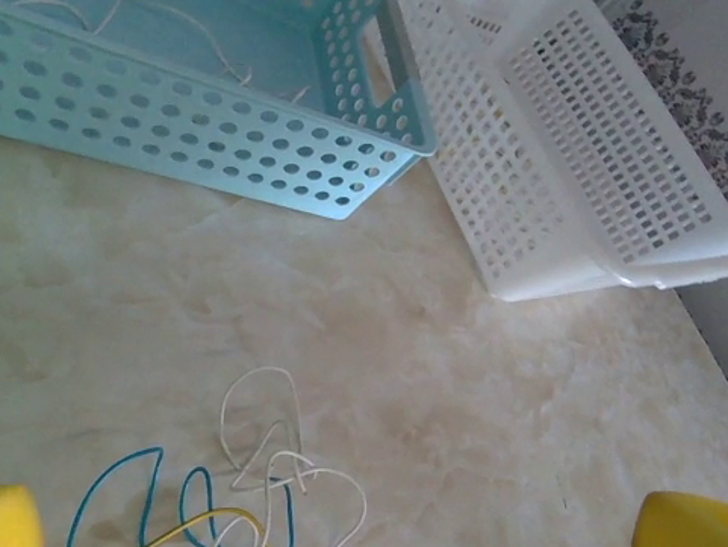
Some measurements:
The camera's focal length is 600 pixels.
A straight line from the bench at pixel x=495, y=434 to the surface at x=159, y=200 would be 24.7 centimeters long.
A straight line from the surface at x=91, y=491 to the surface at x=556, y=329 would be 36.2 centimeters long.
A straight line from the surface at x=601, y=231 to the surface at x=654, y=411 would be 17.4 centimeters long.
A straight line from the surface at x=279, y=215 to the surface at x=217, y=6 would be 17.7 centimeters long.
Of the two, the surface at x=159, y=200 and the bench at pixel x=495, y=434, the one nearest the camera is the surface at x=159, y=200.
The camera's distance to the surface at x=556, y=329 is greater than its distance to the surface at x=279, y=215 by 11.0 centimeters.
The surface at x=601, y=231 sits 57.9 centimeters from the camera.
